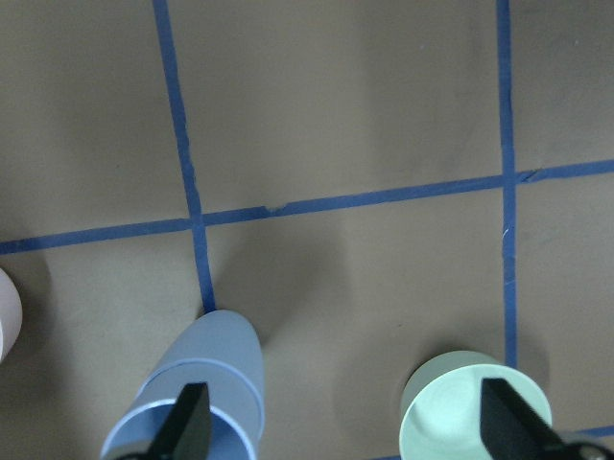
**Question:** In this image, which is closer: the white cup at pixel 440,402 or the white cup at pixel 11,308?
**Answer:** the white cup at pixel 11,308

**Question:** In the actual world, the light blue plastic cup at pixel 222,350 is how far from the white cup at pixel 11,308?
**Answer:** about 6.8 inches

